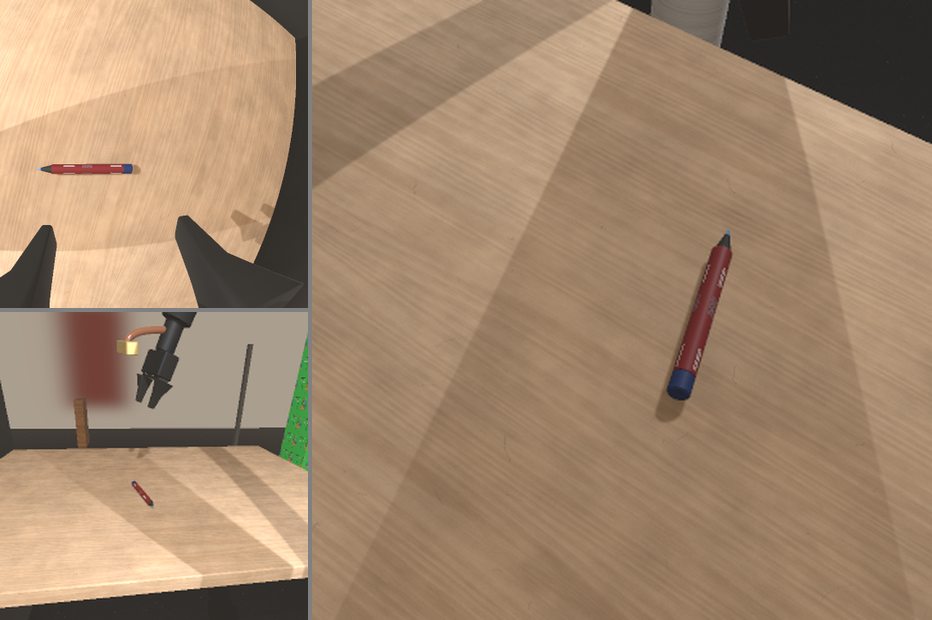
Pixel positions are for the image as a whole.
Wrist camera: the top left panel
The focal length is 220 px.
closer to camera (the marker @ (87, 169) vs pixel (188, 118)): the marker @ (87, 169)
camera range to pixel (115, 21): 32.8 centimeters
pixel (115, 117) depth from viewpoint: 33.7 centimeters
